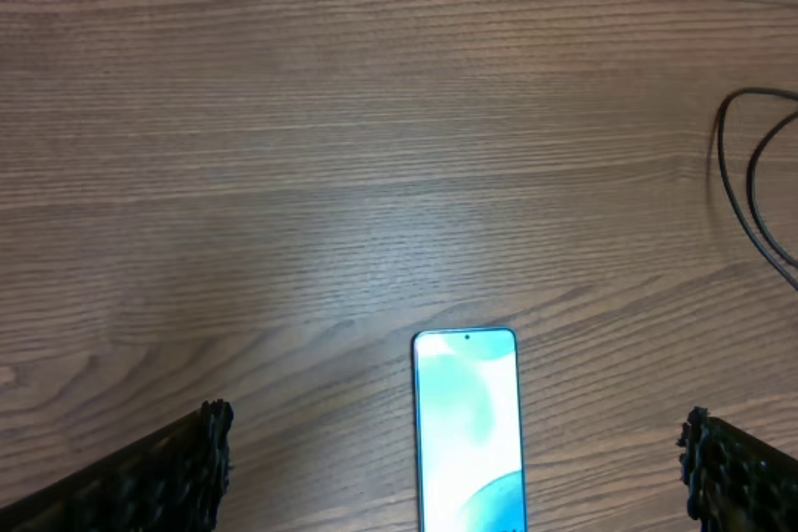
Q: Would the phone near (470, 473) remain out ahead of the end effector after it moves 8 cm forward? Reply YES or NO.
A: YES
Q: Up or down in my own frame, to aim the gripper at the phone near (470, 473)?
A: down
